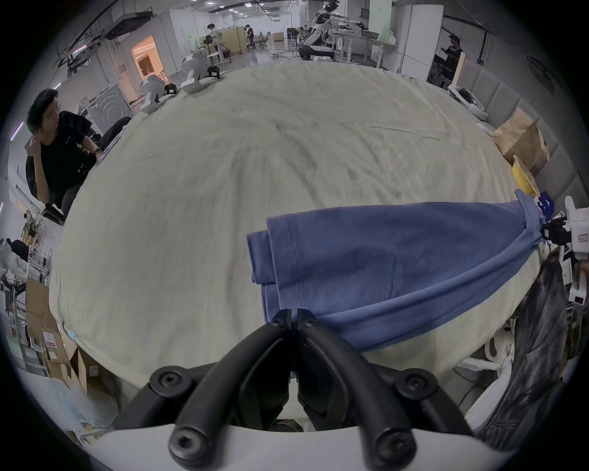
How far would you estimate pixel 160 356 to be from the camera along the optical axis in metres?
0.111

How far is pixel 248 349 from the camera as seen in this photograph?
0.211 feet

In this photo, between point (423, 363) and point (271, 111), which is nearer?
point (423, 363)

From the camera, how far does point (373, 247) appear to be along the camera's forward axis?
0.134 m

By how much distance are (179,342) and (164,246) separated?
10.6 centimetres

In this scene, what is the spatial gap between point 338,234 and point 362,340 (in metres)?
0.086

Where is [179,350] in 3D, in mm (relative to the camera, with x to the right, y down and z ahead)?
(-107, 107, 117)

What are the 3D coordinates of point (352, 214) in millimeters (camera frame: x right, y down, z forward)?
(51, -19, 147)

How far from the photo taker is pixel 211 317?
0.132m

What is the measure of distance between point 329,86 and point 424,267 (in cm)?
49.9

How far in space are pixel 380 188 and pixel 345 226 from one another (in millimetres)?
99

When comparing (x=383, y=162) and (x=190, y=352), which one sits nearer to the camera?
(x=190, y=352)

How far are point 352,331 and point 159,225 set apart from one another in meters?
0.237

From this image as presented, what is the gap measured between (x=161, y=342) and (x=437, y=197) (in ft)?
1.260

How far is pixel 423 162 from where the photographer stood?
8.74 inches

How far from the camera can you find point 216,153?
224 mm

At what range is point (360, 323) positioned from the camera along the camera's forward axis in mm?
115

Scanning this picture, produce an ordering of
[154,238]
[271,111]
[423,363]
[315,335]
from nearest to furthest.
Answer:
[315,335], [423,363], [154,238], [271,111]

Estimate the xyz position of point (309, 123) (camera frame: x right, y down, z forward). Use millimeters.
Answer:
(27, -193, 256)

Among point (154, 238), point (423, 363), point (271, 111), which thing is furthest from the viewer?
point (271, 111)

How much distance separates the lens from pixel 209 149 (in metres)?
0.232

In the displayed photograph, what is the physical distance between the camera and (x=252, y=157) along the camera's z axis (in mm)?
215

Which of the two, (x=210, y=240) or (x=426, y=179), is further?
(x=426, y=179)
